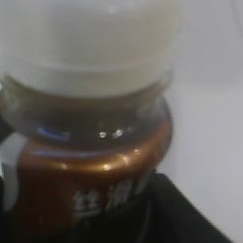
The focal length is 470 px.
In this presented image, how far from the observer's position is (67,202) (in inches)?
3.33

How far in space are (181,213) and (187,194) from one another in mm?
112

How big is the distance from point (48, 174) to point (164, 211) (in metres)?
0.030

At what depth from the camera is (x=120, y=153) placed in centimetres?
8.3

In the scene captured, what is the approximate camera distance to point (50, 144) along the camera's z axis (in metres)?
0.082

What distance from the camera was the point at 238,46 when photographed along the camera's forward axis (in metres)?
0.209

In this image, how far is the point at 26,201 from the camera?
0.289ft

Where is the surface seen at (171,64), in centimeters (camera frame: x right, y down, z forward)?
(2.2, -2.5, 20.6)

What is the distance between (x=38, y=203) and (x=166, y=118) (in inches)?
4.94

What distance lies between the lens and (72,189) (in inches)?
3.27

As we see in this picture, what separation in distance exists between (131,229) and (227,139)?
0.127m

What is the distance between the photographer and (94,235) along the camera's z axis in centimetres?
8.8

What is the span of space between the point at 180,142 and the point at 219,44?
0.046 m

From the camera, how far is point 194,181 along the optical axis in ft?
0.689

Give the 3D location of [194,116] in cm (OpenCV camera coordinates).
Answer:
(3.1, -0.2, 20.9)

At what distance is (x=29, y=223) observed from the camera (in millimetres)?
90

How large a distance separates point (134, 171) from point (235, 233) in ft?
0.460

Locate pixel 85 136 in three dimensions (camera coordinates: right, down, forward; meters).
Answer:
(-0.006, 0.003, 0.082)
